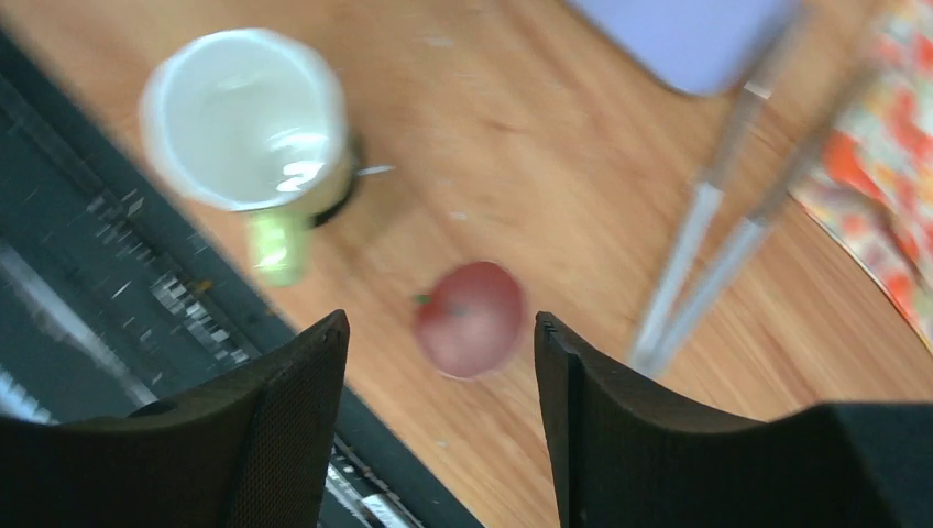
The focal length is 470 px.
**Question:** right or left: where does the mug at (241,105) have to go to get to the floral cloth at (863,195)?
**Answer:** right

**Question:** To land on the floral cloth at (863,195), should the mug at (241,105) move up or down on screen?
**Answer:** down

